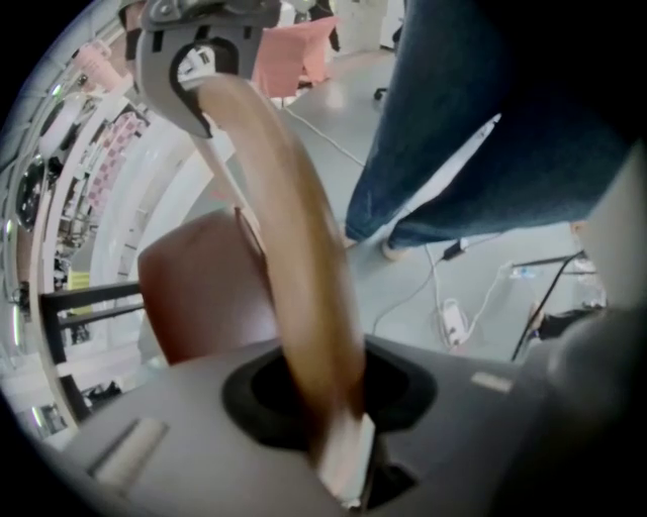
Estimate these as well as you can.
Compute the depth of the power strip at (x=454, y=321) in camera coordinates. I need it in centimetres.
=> About 60.6 centimetres
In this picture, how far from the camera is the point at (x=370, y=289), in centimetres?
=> About 68.0 centimetres
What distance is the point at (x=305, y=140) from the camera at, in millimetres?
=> About 755 millimetres
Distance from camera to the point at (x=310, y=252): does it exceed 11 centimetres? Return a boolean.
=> False
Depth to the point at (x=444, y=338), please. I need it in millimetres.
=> About 621 millimetres
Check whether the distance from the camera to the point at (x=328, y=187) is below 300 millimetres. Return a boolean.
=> False
